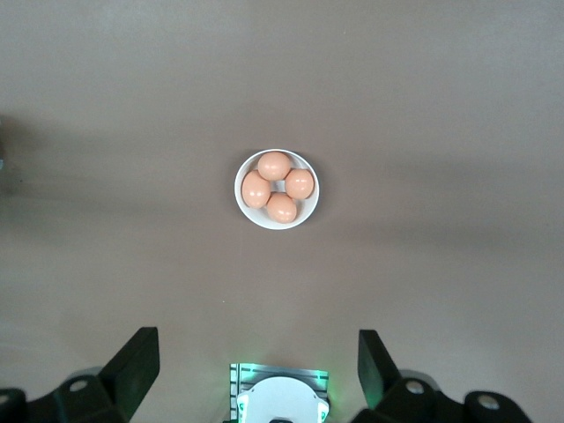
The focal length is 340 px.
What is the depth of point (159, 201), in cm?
54.9
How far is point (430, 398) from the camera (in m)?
0.099
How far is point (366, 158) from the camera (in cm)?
49.8
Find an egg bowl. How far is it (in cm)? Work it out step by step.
Location: (259, 216)
Edges: (234, 189), (319, 189)
Apparent span = 319 - 234 = 85 px
Physical span ≈ 12.1 cm
Distance from the camera = focal length * physical span / apparent span = 340 * 12.1 / 85 = 48.4 cm
